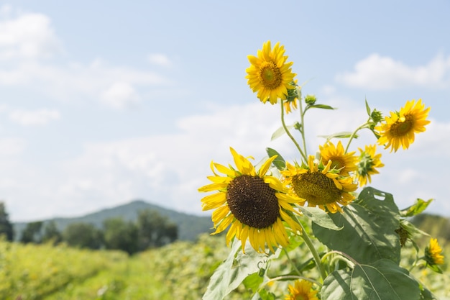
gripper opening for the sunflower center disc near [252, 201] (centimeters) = 8.1
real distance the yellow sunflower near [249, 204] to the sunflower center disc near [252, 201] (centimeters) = 0.6
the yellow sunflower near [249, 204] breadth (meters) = 0.153
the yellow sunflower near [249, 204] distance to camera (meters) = 0.912
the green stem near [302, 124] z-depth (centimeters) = 102.8
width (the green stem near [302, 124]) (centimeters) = 0.6
